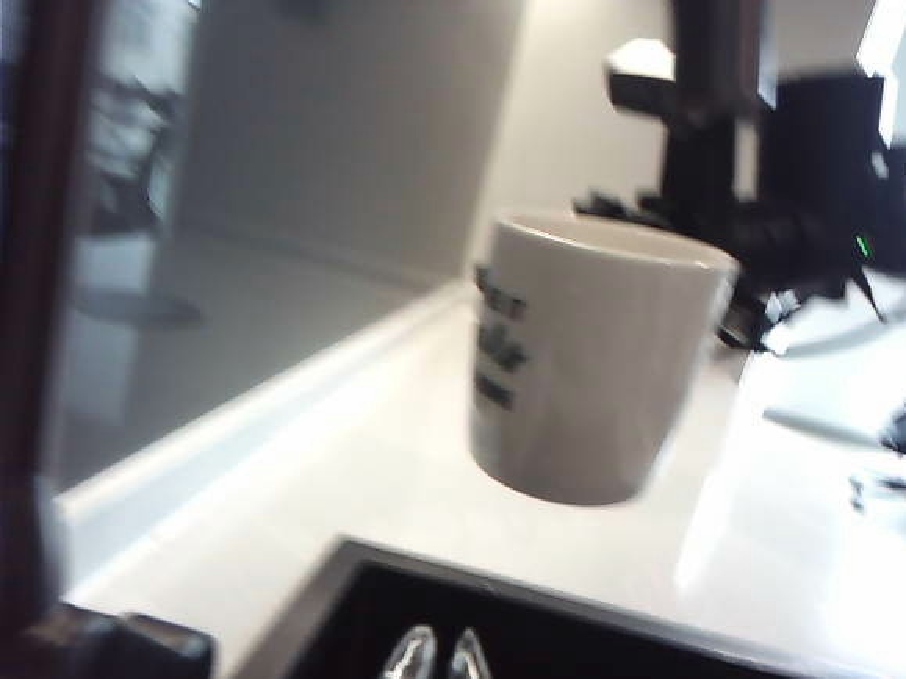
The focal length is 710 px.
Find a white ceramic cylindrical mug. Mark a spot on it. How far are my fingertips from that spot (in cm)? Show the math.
Where the fingertips would meet: pixel (444, 661), depth ≈ 9.5 cm
White ceramic cylindrical mug: pixel (600, 312), depth ≈ 23.3 cm
Forward = object depth − fingertip depth = 23.3 − 9.5 = 13.8 cm
Right of the fingertips ≈ 3.7 cm
Down from the fingertips ≈ -5.9 cm
Straight-line distance = √(forward² + right² + down²) = √(13.8² + 3.7² + (-5.9)²) = 15.5 cm
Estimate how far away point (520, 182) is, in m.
1.366
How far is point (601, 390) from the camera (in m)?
0.244
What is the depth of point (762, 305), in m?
0.353
